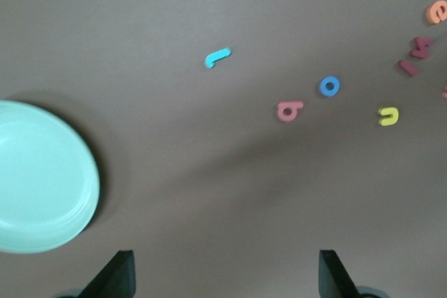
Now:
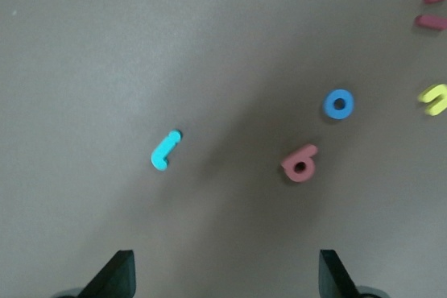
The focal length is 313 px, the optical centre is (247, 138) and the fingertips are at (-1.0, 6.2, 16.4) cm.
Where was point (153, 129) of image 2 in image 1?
[216, 41]
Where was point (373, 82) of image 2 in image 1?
[356, 84]
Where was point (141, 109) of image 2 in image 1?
[215, 26]
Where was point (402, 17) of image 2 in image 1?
[391, 55]
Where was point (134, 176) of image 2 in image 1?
[189, 63]
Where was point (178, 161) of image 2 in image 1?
[219, 68]
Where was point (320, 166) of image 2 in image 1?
[299, 117]
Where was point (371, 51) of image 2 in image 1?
[364, 65]
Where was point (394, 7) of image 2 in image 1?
[389, 47]
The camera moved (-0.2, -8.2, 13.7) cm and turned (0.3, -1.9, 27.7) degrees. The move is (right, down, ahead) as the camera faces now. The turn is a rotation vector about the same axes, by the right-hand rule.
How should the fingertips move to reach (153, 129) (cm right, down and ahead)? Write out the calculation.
Same point in image 1: (216, 41)
Lens distortion: small
Without the rotation = (216, 41) rotated by (-0.3, 1.9, -27.7) degrees = (185, 66)
Disparity in y = 66 − 129 = -63 px
Pixels from centre = 66 − 138 = -72 px
Depth = (focal length × move down − pixels from centre × move ahead) / disparity = (313 × (-8.2) − (-72) × 13.7) / (-63) = (-2566.6 − (-986.4)) / (-63) = -1580.2 / (-63) = 25.1 cm
Right of the camera = (x − centre x) × depth / focal length = (153 − 247) × 25.1 / 313 = -7.5 cm
Down from the camera = (y − centre y) × depth / focal length = (129 − 138) × 25.1 / 313 = -0.7 cm
Offset = (right, down, depth) − fingertips = (-7.5, -0.7, 25.1) − (-1.0, 6.2, 16.4) = (-6.5, -6.9, 8.7) cm
Would the fingertips close on that exact spot? no
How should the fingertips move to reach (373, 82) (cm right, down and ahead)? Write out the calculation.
Same point in image 1: (356, 84)
Lens distortion: small
Without the rotation = (356, 84) rotated by (-0.3, 1.9, -27.7) degrees = (329, 38)
Disparity in x = 329 − 373 = -44 px
Pixels from centre = 329 − 247 = 82 px
Depth = (focal length × move right − pixels from centre × move ahead) / disparity = (313 × (-0.2) − 82 × 13.7) / (-44) = (-62.6 − 1123.4) / (-44) = -1186 / (-44) = 27.0 cm
Right of the camera = (x − centre x) × depth / focal length = (373 − 247) × 27.0 / 313 = 10.9 cm
Down from the camera = (y − centre y) × depth / focal length = (82 − 138) × 27.0 / 313 = -4.8 cm
Offset = (right, down, depth) − fingertips = (10.9, -4.8, 27.0) − (-1.0, 6.2, 16.4) = (11.9, -11.0, 10.6) cm
Would the fingertips close on that exact spot? no
